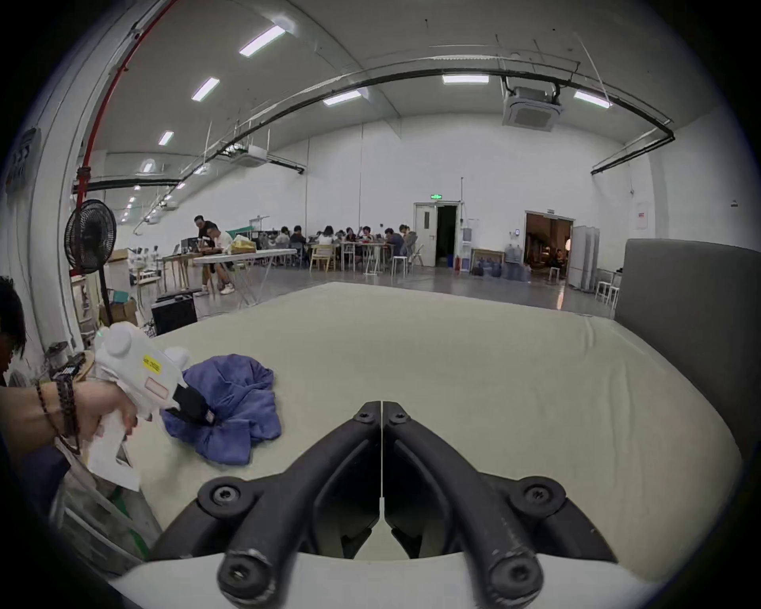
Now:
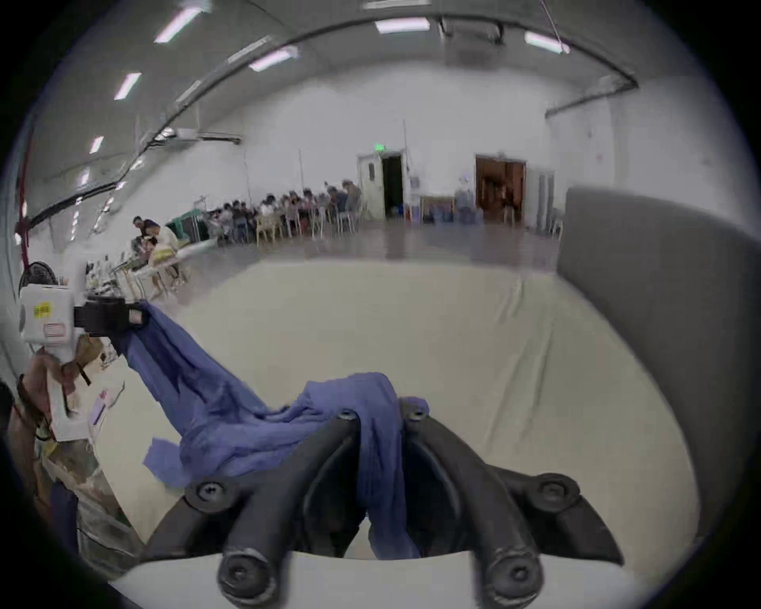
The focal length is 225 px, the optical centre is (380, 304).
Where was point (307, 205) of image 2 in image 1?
[363, 242]
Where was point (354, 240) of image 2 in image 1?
[405, 283]
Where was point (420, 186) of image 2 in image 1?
[472, 239]
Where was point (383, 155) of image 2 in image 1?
[439, 204]
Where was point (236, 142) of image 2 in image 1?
[300, 171]
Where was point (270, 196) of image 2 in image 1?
[329, 228]
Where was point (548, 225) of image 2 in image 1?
[592, 284]
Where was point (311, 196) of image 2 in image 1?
[369, 234]
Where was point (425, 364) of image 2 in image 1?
[544, 378]
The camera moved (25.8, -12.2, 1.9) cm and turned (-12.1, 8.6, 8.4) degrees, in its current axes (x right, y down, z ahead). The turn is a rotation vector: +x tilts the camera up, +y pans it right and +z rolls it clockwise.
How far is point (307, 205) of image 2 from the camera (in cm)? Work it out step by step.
In image 1: (363, 242)
Lens distortion: too large to triangulate
Depth by eye ~ 457.1 cm
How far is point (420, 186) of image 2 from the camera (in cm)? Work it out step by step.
In image 1: (472, 239)
Lens distortion: too large to triangulate
Depth by eye ~ 600.4 cm
